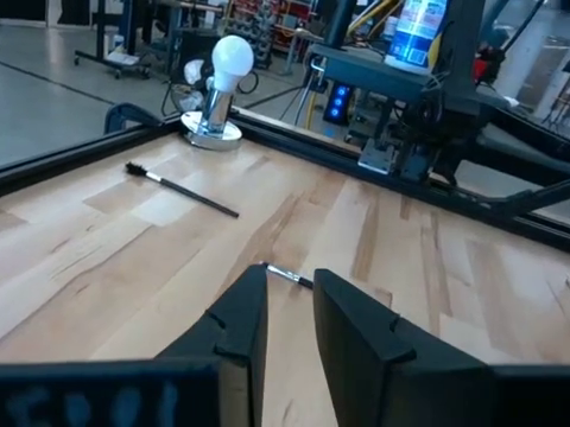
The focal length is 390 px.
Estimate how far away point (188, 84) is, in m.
3.28
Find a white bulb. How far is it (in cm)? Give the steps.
Pixel: (230, 53)
Edges: (233, 36), (233, 90)
Apparent size = 90 - 36 = 54 px
Real size ≈ 7.2 cm
Distance = focal length * real size / apparent size = 390 * 7.2 / 54 = 52.0 cm
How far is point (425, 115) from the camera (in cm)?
53.3
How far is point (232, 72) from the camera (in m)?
0.54
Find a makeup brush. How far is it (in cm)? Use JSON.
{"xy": [135, 170], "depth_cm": 44.8}
